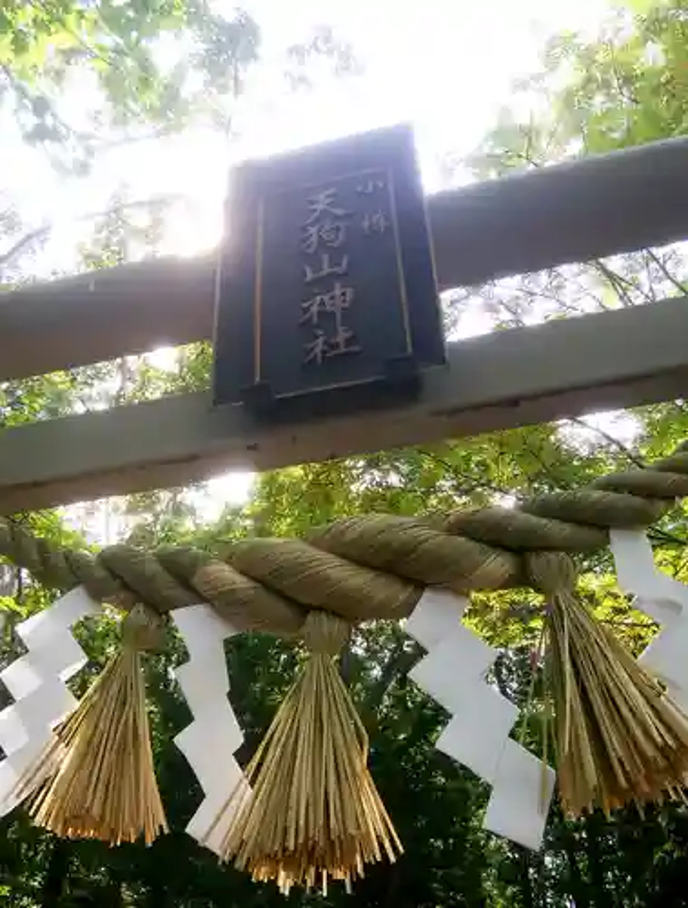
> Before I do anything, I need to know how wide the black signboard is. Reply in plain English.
About 1.4 ft across.
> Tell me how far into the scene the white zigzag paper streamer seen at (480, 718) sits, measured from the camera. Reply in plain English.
Depth: 6.2 ft.
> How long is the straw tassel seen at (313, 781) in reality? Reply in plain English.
Roughly 1.2 ft.
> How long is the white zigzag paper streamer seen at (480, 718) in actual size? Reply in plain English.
It measures roughly 1.3 ft.
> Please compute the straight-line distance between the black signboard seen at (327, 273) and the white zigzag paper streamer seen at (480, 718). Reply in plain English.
My estimate is 3.2 ft.
